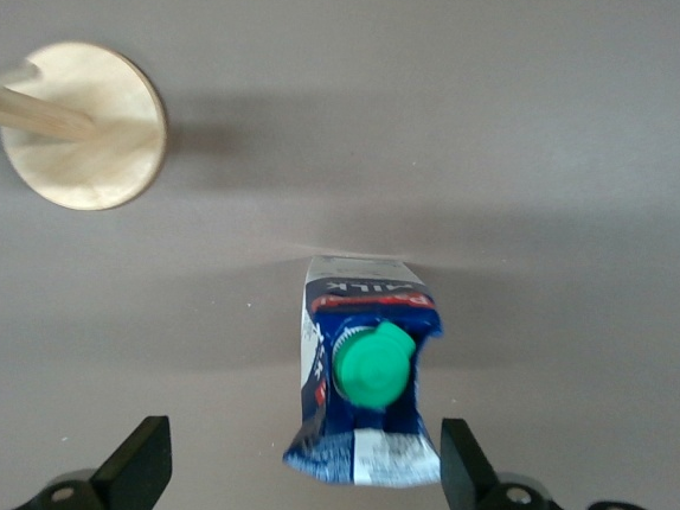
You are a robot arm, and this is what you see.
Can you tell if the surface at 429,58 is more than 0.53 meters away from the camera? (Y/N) N.
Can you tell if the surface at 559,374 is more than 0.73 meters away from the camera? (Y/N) N.
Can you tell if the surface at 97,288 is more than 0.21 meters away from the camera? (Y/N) Y.
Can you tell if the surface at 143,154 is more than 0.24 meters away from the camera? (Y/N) Y.
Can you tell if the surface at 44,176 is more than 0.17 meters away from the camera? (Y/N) Y.
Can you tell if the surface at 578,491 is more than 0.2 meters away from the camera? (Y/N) Y.
